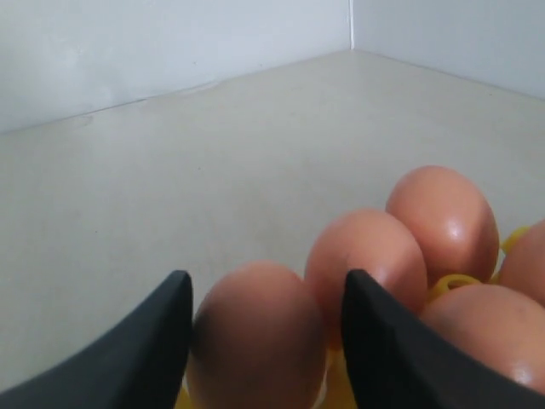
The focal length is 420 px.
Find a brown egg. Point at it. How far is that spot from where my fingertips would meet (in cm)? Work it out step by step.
Where the fingertips would meet: pixel (269, 298), depth ≈ 12.0 cm
Brown egg: pixel (258, 354), depth ≈ 10.3 cm
Forward = object depth − fingertip depth = 10.3 − 12.0 = -1.7 cm
Right of the fingertips ≈ -0.3 cm
Down from the fingertips ≈ 0.9 cm
Total distance = √(forward² + right² + down²) = √((-1.7)² + (-0.3)² + 0.9²) = 1.9 cm
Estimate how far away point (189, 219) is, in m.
0.306
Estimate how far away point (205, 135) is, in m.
0.443
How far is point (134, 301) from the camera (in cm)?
23.9
